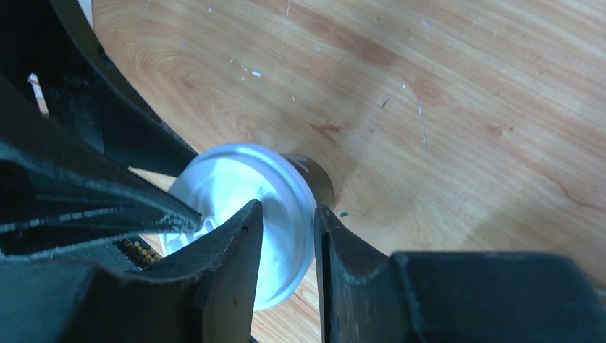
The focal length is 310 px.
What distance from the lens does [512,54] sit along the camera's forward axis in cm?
18.8

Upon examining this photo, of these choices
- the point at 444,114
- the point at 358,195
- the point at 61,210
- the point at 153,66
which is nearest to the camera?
the point at 61,210

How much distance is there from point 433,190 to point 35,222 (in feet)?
0.713

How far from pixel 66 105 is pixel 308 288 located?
21.1 centimetres

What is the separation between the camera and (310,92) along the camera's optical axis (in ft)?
0.779

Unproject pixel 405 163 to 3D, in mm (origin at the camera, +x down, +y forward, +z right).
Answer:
(-5, 219, 72)

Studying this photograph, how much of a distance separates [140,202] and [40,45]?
7.5cm

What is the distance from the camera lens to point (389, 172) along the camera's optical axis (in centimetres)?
22.4

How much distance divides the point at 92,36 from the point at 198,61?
13.8 cm

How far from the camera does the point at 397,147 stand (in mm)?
220

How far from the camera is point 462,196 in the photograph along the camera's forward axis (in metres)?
0.209

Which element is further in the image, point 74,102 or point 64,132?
point 74,102

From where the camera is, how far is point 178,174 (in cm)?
18.4

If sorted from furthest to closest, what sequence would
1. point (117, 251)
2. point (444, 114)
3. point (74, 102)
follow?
point (117, 251) → point (444, 114) → point (74, 102)

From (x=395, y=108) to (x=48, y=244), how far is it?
0.209 meters

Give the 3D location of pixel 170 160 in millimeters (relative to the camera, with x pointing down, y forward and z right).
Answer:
(-6, 176, -76)

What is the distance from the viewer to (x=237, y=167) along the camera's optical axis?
5.88 inches

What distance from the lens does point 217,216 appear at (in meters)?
0.158

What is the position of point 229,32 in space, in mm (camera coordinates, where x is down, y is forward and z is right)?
(-116, 255, -61)

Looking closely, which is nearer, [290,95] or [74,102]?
[74,102]

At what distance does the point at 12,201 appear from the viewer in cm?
11.8

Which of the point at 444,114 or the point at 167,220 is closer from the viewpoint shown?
the point at 167,220

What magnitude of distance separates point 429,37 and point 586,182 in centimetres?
12.8
